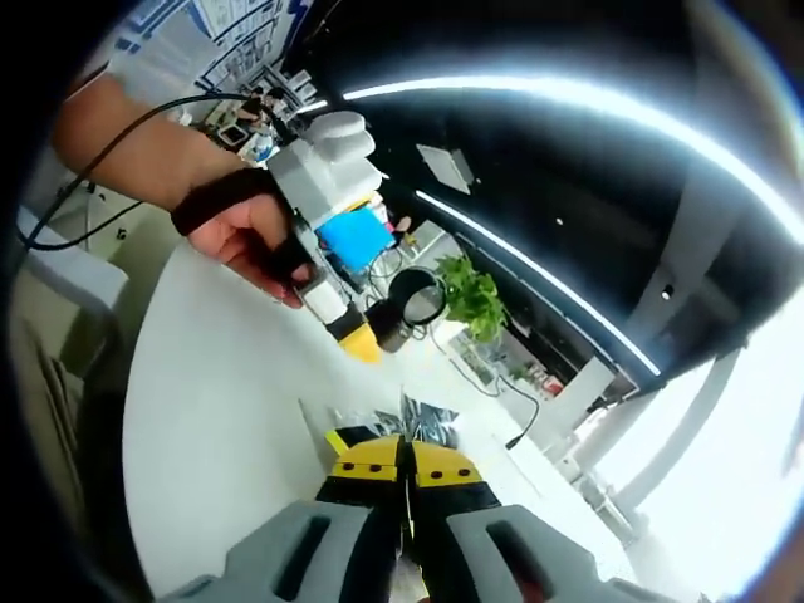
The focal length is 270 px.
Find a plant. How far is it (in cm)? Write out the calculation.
Position in the image: (472, 300)
Endpoints: (462, 256), (483, 341)
Apparent size = √((483 − 462)² + (341 − 256)²) = 88 px
Actual size ≈ 31.9 cm
Depth = focal length × actual size / apparent size = 270 × 31.9 / 88 = 97.9 cm
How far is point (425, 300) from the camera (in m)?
0.40
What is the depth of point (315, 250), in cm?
16.2
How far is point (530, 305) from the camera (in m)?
5.03
